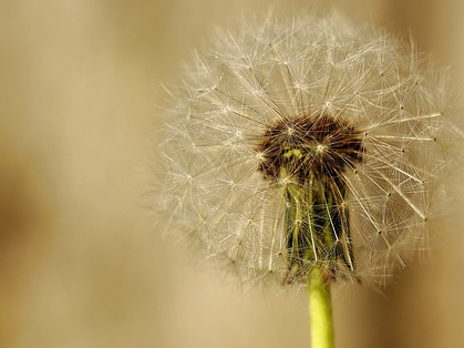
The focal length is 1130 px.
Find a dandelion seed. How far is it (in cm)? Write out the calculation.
Position in the image: (306, 152)
Endpoints: (160, 161), (461, 136)
Apparent span = √((461 - 160)² + (161 - 136)²) = 302 px
Actual span ≈ 4.6 cm
Depth = focal length · actual span / apparent span = 1130 · 4.6 / 302 = 17.2 cm
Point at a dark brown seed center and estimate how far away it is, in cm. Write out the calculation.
Position in the image: (310, 147)
Endpoints: (261, 153), (362, 143)
Apparent span = √((362 - 261)² + (153 - 143)²) = 101 px
Actual span ≈ 1.4 cm
Depth = focal length · actual span / apparent span = 1130 · 1.4 / 101 = 15.7 cm
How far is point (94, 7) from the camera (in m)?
0.216
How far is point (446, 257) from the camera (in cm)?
20.2
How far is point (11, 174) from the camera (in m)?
0.209
